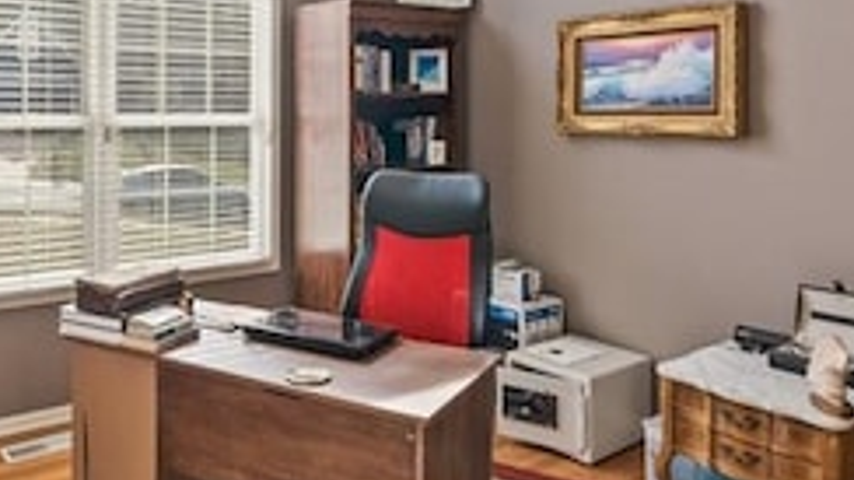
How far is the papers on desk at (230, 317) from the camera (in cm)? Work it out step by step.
Opposite edges: (190, 307), (268, 317)
True size ~ 21.9 cm
Size in the image = sqrt((268 - 190)**2 + (317 - 307)**2) = 79 px
Focal length ~ 870 px
Distance from the camera = focal length * true size / size in the image = 870 * 21.9 / 79 = 241.2 cm
